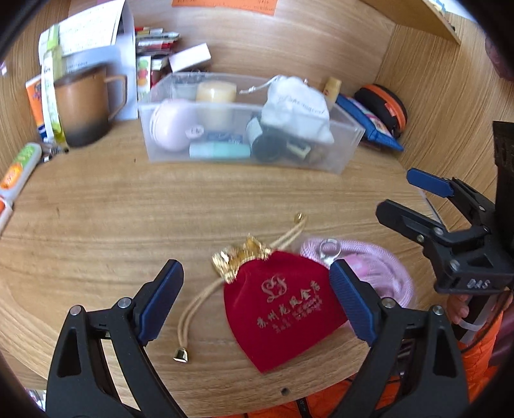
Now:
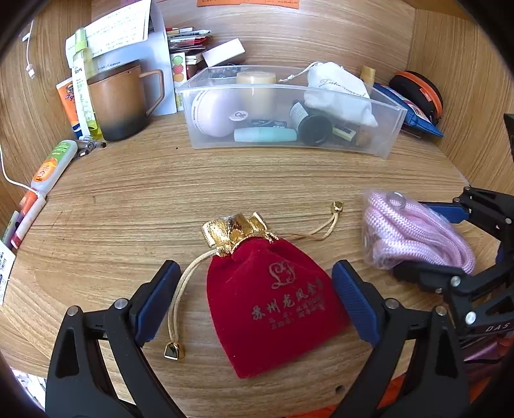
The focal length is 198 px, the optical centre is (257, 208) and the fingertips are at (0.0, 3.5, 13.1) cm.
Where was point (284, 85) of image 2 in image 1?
[241, 104]
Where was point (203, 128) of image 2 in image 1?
[160, 143]
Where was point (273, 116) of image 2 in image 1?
[231, 128]
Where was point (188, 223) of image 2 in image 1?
[143, 242]
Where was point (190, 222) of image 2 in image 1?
[146, 241]
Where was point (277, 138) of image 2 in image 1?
[231, 154]
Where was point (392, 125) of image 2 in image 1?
[348, 144]
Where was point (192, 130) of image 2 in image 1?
[150, 144]
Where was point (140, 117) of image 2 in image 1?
[102, 123]
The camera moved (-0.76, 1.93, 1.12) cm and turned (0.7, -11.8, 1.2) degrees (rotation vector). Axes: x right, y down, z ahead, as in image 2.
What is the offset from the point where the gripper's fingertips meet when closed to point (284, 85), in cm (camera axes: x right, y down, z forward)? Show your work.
Match in image 1: (241, 104)
Lens distortion: too large to triangulate
Estimated depth ≈ 15.8 cm
Right of the camera ≈ 2.6 cm
Down from the camera ≈ -11.5 cm
From the fingertips = (right, down, depth) − fingertips = (2.6, -11.5, 15.8) − (0.0, 3.5, 13.1) = (2.6, -15.0, 2.7) cm
Between the fingers? no
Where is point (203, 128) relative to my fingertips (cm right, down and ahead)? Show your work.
Match in image 1: (160, 143)
Lens distortion: large, but it mostly cancels out here
With the camera's turn undone = (160, 143) rotated by (-0.7, 11.8, -1.2) degrees = (206, 152)
Shift in y = 152 − 128 = 24 px
Pixels from centre = 152 − 208 = -56 px
Depth = (focal length × move down − pixels from centre × move ahead) / shift = (198 × 1.93 − (-56) × 1.12) / 24 = (382.14 − (-62.72)) / 24 = 444.86 / 24 = 18.5 cm
Right of the camera ≈ -5.5 cm
Down from the camera ≈ -8.1 cm
From the fingertips = (right, down, depth) − fingertips = (-5.5, -8.1, 18.5) − (0.0, 3.5, 13.1) = (-5.5, -11.6, 5.4) cm
Between the fingers? no
